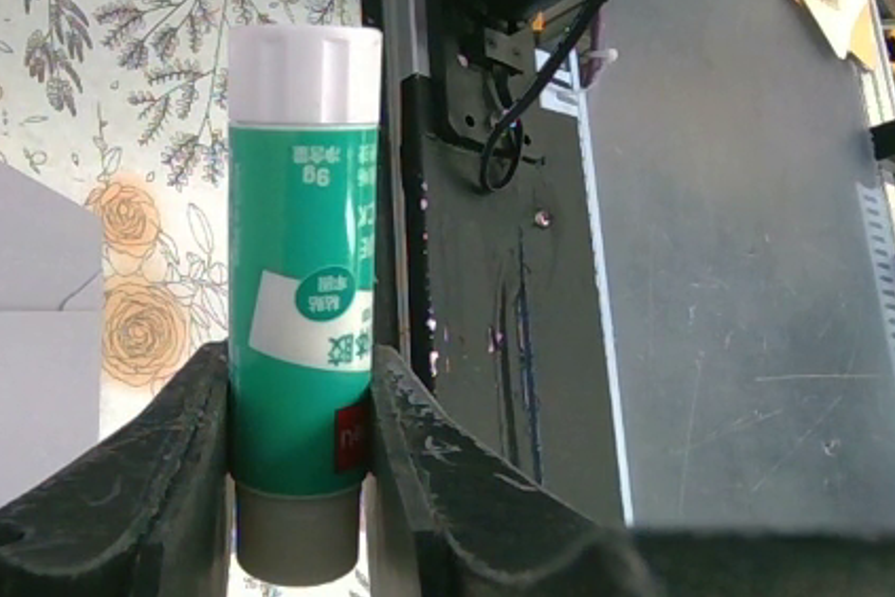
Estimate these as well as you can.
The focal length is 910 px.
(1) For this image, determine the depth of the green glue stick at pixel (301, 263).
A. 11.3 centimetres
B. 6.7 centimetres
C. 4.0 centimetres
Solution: A
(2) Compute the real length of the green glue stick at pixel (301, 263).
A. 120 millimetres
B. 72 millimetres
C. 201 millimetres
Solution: B
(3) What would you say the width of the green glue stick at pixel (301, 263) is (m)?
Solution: 0.019 metres
